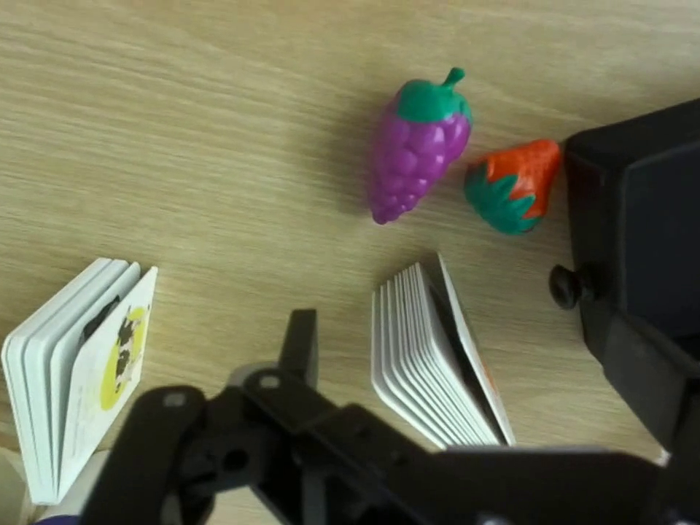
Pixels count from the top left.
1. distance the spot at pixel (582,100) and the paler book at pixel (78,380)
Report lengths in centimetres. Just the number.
27.5
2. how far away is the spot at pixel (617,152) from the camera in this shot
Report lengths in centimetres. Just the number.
23.5
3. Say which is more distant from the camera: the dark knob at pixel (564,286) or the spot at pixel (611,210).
dark knob at pixel (564,286)
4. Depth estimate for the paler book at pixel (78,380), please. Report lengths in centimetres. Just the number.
23.8
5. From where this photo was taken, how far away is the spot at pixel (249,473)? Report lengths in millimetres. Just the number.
116
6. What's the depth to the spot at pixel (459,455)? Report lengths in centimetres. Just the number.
9.2
